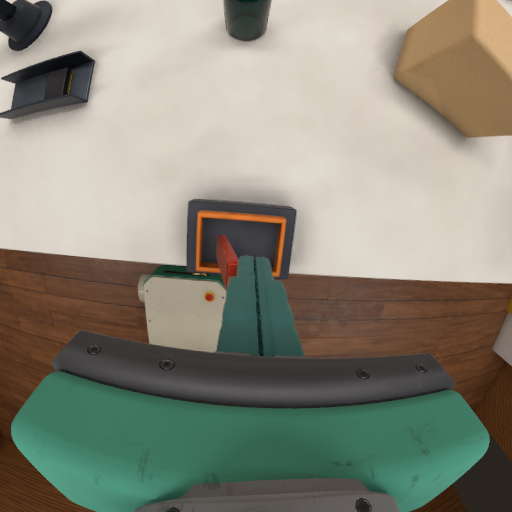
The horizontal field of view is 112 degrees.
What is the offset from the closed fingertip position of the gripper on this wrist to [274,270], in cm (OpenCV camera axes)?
(2.5, 0.6, 10.5)

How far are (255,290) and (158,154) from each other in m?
0.257

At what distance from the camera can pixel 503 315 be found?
1496mm

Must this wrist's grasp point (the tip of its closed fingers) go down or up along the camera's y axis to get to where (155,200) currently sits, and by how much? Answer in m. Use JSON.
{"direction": "up", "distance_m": 0.086}

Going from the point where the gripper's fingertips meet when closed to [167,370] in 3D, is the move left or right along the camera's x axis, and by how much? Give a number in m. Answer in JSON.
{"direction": "left", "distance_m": 0.022}

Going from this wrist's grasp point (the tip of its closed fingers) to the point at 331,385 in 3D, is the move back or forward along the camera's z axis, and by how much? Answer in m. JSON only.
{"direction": "back", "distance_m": 0.142}

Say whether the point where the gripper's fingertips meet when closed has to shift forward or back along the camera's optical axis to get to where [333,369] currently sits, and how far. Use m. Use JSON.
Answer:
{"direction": "back", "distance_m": 0.136}

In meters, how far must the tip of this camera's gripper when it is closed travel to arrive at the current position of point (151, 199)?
0.203

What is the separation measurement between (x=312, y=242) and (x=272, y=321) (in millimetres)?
257

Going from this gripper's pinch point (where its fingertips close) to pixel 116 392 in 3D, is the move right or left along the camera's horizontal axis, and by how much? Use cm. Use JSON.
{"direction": "left", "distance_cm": 3.2}

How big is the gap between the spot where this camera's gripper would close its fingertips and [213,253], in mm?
119

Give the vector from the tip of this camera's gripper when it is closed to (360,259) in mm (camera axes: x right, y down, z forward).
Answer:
(159, -6, 162)

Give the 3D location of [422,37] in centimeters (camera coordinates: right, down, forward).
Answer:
(22.4, -29.4, 21.2)

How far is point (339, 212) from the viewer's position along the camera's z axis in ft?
1.139

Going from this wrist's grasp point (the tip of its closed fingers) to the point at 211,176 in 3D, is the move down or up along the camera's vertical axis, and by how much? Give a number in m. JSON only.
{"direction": "up", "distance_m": 0.114}

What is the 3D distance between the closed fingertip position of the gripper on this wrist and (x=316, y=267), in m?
0.184

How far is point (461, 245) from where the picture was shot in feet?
1.229

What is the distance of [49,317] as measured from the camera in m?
1.260

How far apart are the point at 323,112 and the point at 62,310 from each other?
1.655 metres

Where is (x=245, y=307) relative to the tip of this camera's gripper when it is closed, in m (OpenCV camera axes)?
(-0.003, 0.013, -0.083)
